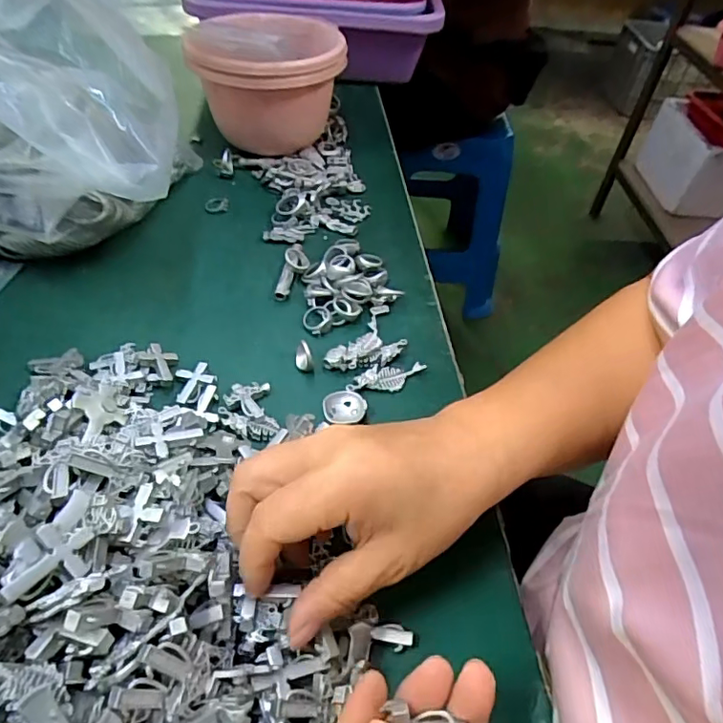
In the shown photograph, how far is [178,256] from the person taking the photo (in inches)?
18.24

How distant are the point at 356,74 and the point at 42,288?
1.462 ft

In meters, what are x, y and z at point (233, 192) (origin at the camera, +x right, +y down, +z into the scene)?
(-0.122, -0.162, 0.515)

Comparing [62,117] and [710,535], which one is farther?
[62,117]

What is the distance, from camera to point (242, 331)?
40.9 centimetres

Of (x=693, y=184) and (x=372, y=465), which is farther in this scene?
(x=693, y=184)

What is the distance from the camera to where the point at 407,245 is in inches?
18.95

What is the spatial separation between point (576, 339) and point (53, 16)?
441 mm

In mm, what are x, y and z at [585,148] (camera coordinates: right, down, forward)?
(792, -753, 1872)

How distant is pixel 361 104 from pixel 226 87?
21.4 cm

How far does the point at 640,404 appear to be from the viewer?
253 mm

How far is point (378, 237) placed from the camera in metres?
0.485

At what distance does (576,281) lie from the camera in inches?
62.50

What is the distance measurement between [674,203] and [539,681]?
1.414 m

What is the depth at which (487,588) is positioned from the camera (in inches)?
11.47

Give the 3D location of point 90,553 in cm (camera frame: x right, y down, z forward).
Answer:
(-11.0, 7.8, 22.5)

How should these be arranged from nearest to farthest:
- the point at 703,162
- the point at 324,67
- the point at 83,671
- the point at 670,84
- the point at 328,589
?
the point at 83,671 < the point at 328,589 < the point at 324,67 < the point at 703,162 < the point at 670,84

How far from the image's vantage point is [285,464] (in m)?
0.241

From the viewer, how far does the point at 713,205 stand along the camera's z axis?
1.341 m

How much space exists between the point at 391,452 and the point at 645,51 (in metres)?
2.156

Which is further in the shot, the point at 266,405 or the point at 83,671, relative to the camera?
the point at 266,405

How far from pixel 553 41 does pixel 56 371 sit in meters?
2.292

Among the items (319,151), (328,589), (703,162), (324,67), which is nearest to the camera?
(328,589)
